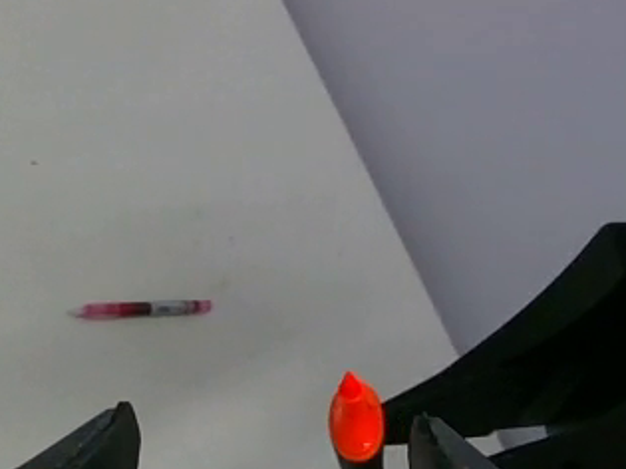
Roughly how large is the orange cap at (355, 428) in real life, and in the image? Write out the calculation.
Physical size ≈ 2.6 cm
Edges: (355, 376), (355, 462)
Apparent size = 462 − 376 = 86 px
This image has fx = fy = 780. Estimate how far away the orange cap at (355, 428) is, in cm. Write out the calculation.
Distance = focal length × physical size ÷ apparent size = 780 × 2.6 ÷ 86 = 23.6 cm
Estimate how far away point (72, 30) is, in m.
0.60
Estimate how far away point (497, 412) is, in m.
0.26
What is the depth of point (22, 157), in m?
0.52
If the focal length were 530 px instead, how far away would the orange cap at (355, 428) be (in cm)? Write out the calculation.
Distance = focal length × physical size ÷ apparent size = 530 × 2.6 ÷ 86 = 16.0 cm
